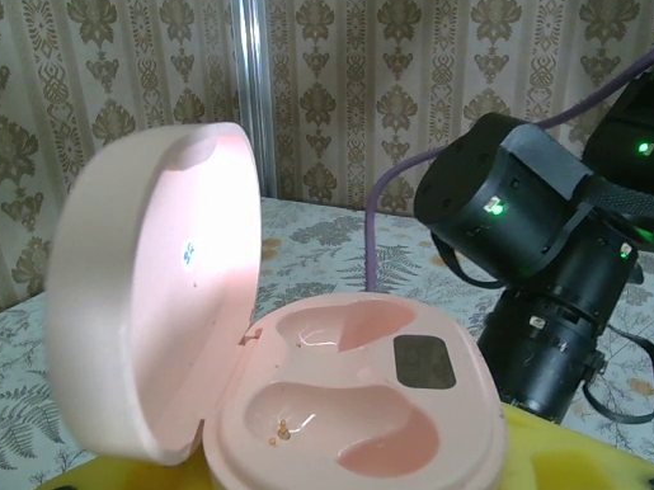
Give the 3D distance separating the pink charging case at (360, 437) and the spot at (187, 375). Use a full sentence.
Measured in 3D, the distance from the pink charging case at (360, 437) to the spot at (187, 375) is 2.9 cm.

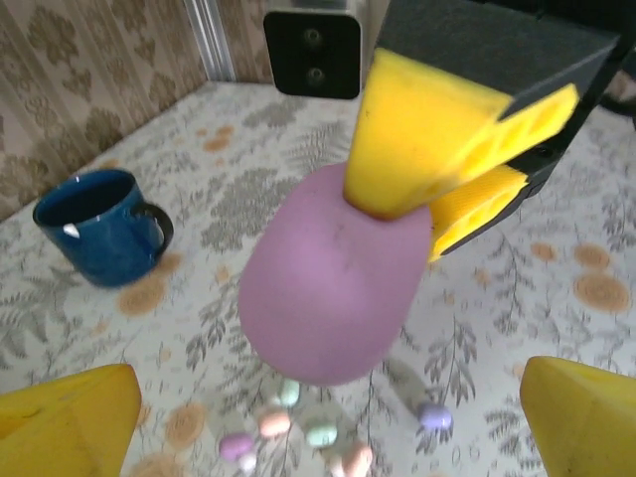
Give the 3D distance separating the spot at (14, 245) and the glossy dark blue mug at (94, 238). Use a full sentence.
Measured in 3D, the distance from the spot at (14, 245) to the glossy dark blue mug at (94, 238) is 20.4 cm.

